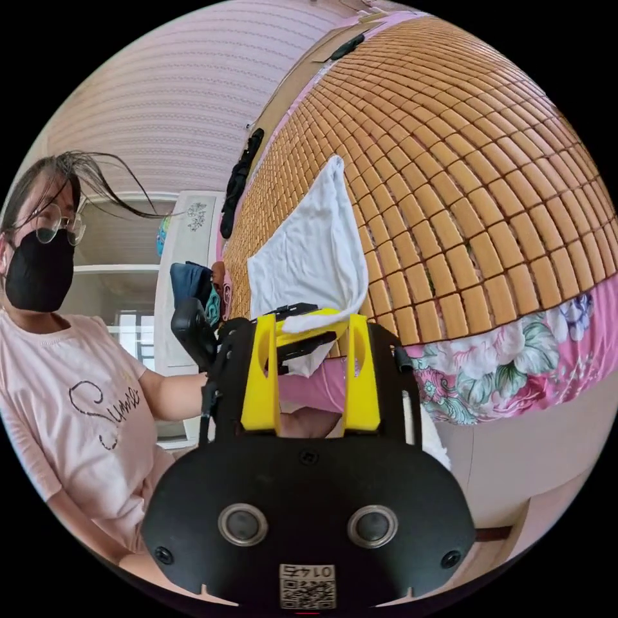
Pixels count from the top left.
Estimate the distance between the camera and the spot at (328, 290). [cm] A rough figure will do. Leave out the unit.
Answer:
25
What depth does the camera see the spot at (255, 235) at, in cm? A rough figure will do. Leave out the unit.
Answer:
56
What distance separates the spot at (242, 243) from the camera, in cm? A rough figure will do. Leave out the unit.
Answer:
70
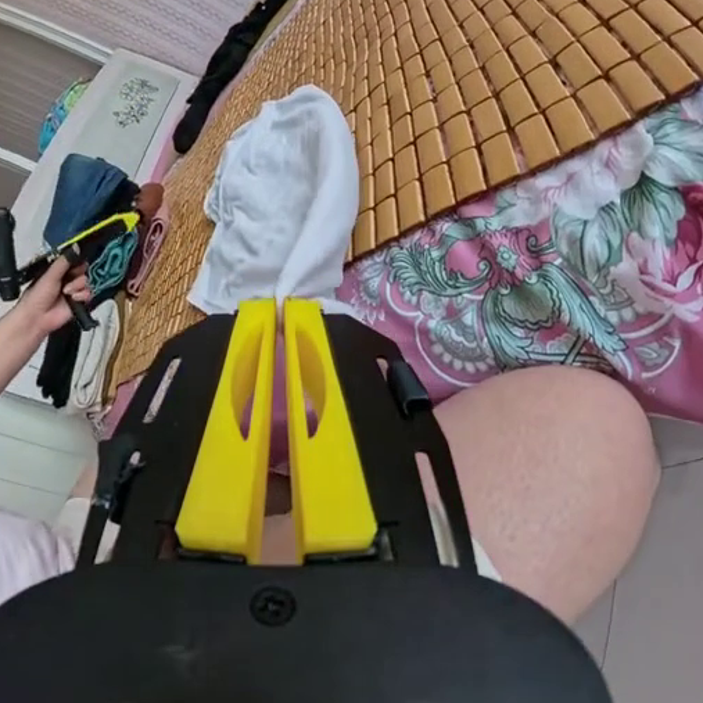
Estimate the distance between the camera and the spot at (100, 85). [cm] A rough figure will do. Leave out the unit.
Answer:
132
What depth does the camera see the spot at (33, 164) at, in cm? A rough figure will do. Leave out the unit.
Answer:
112
What distance separates the spot at (433, 272) from the camera, in cm? A rough figure will do. Leave out the unit.
Answer:
23
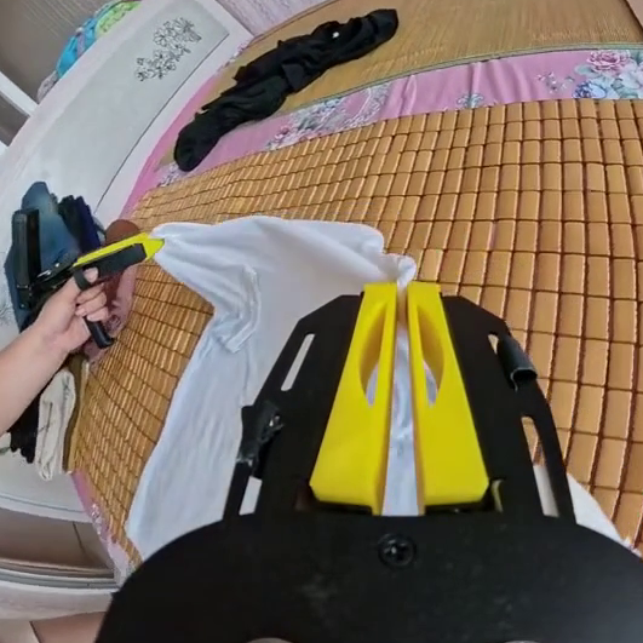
Estimate the distance between the camera and the spot at (190, 75). [cm] A rough figure will do. Leave out the unit.
Answer:
118
What depth does the camera see the spot at (420, 150) at, in cm? A rough figure will do. Leave out the unit.
Answer:
39
What distance separates the spot at (344, 145) from the camera, in cm? A rough figure will do. Leave out the unit.
Answer:
49
